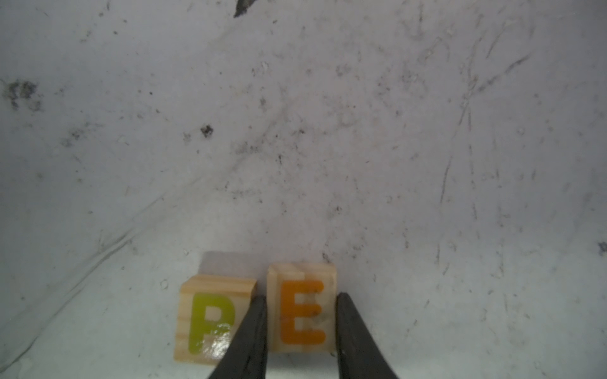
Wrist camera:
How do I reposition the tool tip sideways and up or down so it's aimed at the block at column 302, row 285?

right: 0.0 cm, up: 1.4 cm

